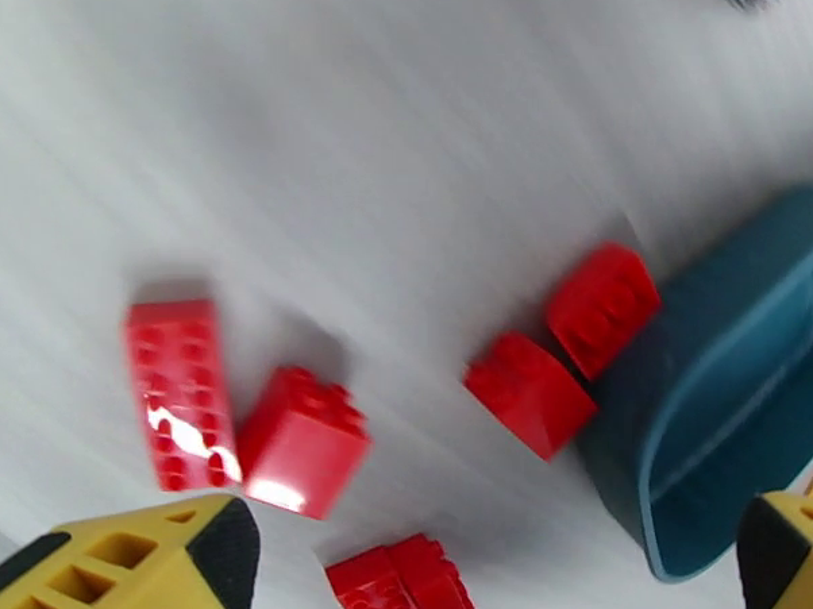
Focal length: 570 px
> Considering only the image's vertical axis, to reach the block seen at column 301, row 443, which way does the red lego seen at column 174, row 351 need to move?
Down
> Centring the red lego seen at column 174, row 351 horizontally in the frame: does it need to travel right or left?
Right
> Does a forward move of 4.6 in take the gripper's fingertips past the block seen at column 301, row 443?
Yes
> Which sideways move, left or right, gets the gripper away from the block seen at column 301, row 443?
Right
